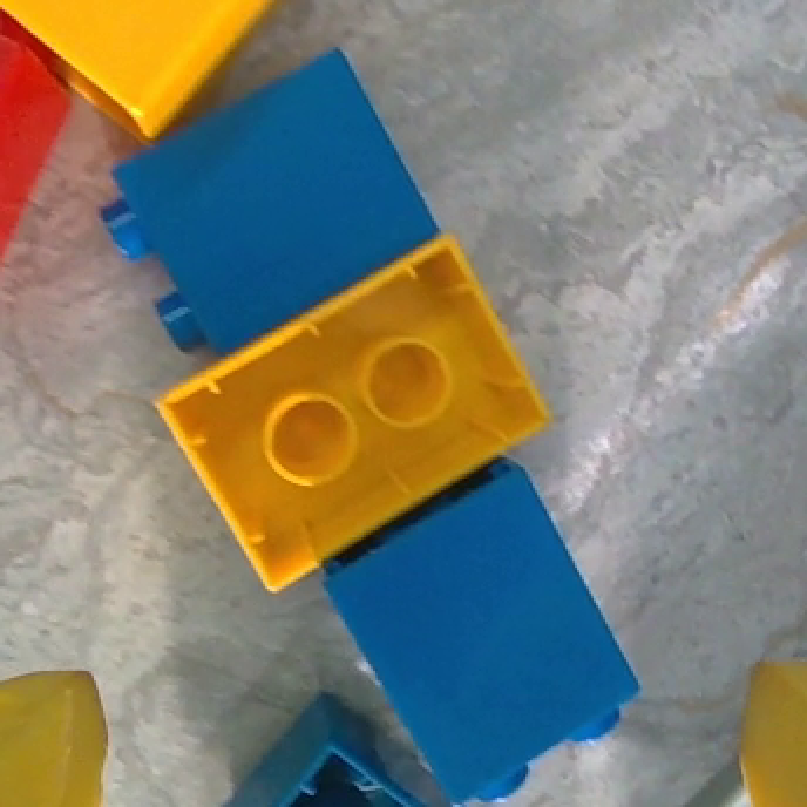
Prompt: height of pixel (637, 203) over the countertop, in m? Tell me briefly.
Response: Relative to the countertop, the height of pixel (637, 203) is 0.000 metres.

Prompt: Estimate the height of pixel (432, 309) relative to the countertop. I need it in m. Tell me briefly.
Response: Pixel (432, 309) is 0.020 metres above the countertop.

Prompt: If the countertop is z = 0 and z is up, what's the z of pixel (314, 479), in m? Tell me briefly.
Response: Pixel (314, 479) is 0.022 metres above the countertop.

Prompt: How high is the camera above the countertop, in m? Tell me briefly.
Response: The camera is 0.152 metres above the countertop.

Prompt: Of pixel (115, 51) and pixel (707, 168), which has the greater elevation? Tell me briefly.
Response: The one that's higher is pixel (115, 51).

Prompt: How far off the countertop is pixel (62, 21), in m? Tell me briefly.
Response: Relative to the countertop, the height of pixel (62, 21) is 0.031 metres.

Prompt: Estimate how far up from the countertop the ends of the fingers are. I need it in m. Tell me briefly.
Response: The fingertips are 0.063 metres off the countertop.

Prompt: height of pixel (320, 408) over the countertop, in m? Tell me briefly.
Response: Pixel (320, 408) is 0.019 metres above the countertop.

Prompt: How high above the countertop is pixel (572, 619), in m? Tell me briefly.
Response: Measured up from the countertop, pixel (572, 619) is at 0.031 metres.

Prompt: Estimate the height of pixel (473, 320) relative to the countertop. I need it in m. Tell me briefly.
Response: Relative to the countertop, the height of pixel (473, 320) is 0.021 metres.

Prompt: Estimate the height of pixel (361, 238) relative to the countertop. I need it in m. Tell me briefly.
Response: Pixel (361, 238) is 0.016 metres above the countertop.

